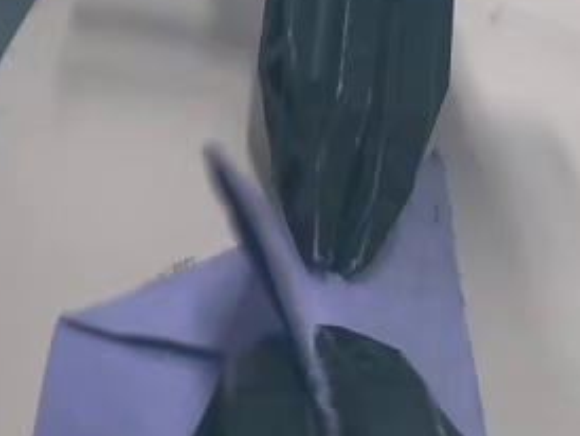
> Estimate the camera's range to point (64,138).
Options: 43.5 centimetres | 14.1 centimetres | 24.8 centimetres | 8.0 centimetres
14.1 centimetres
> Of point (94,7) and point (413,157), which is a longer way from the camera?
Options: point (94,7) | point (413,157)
point (94,7)
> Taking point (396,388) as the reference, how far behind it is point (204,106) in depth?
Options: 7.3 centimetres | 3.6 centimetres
7.3 centimetres
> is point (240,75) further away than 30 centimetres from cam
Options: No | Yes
No
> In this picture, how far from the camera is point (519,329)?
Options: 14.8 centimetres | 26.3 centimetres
14.8 centimetres
